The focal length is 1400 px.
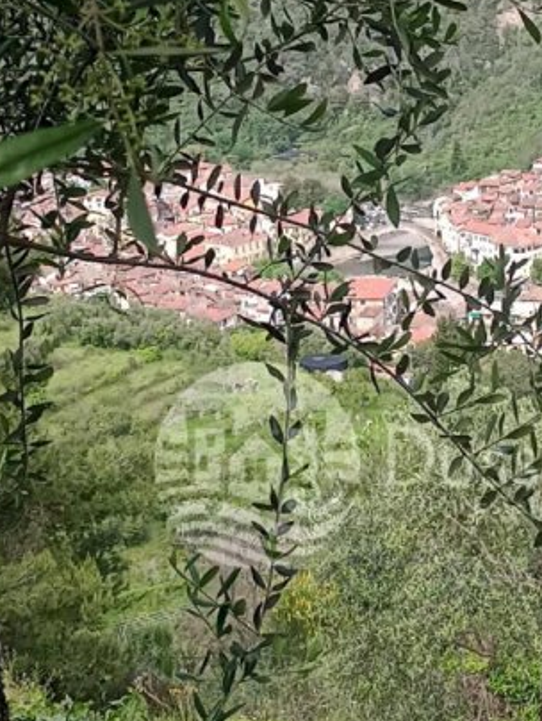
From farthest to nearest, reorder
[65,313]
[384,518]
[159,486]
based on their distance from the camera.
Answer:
1. [65,313]
2. [159,486]
3. [384,518]

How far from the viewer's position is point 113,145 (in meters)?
1.27

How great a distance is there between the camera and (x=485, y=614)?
988 cm

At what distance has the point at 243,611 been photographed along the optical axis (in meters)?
1.22

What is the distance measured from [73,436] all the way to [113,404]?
5.80 m

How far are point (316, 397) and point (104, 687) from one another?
17.5 ft

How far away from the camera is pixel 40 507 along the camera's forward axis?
7700 mm

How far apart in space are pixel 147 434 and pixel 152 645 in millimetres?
4675

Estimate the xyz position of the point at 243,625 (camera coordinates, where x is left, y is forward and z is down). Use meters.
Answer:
(0.02, 1.31, 0.24)

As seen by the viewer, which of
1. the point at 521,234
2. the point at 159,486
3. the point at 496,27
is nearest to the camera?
the point at 159,486

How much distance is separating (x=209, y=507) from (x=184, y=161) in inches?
388

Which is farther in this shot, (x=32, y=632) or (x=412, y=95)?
(x=32, y=632)

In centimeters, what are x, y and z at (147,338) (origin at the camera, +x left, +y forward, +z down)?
(168, 1930, -31)

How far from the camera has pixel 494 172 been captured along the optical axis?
21535mm

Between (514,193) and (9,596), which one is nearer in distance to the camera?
(9,596)

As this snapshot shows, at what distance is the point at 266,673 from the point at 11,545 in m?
7.84

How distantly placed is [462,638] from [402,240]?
382cm

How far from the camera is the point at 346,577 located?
10377mm

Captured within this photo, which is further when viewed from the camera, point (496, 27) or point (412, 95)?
point (496, 27)

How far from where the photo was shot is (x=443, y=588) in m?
9.88

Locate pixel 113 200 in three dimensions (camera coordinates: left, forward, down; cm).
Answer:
(19, 168, -19)

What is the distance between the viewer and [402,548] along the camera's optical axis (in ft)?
33.0

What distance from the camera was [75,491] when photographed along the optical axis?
341 inches
